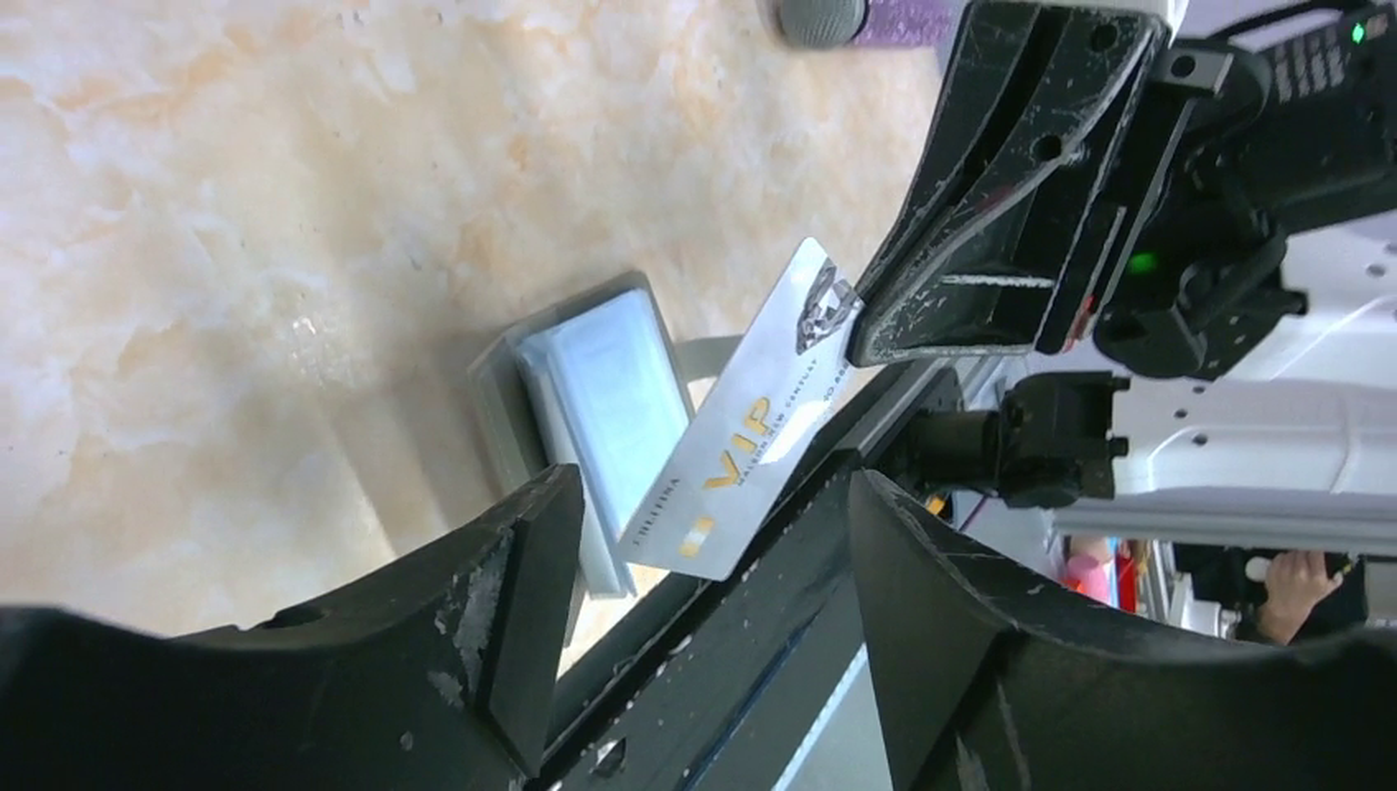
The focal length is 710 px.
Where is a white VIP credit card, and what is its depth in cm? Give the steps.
Pixel: (763, 412)
Edges: (667, 569), (845, 278)
Size in pixels = √((845 − 667)² + (569 − 278)²) = 341 px
Real size ≈ 8.6 cm
Distance from the camera = focal length × real size / size in pixels = 710 × 8.6 / 341 = 17.9 cm
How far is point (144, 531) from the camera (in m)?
0.20
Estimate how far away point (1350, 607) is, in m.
1.19
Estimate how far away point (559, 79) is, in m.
0.32
